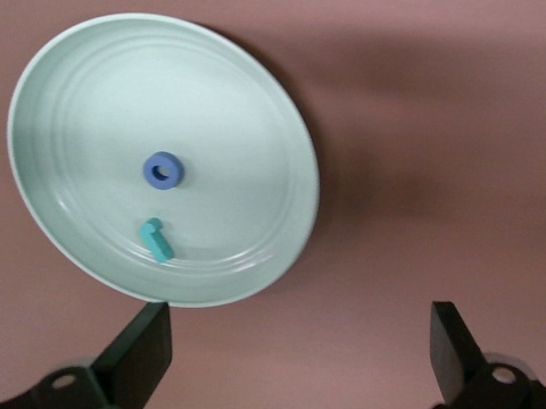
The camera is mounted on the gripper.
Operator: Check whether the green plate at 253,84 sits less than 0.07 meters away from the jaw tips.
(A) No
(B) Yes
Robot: A
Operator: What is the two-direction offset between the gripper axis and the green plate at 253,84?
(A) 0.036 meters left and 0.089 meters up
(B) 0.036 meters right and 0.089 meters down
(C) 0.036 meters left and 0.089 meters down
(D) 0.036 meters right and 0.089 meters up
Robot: A
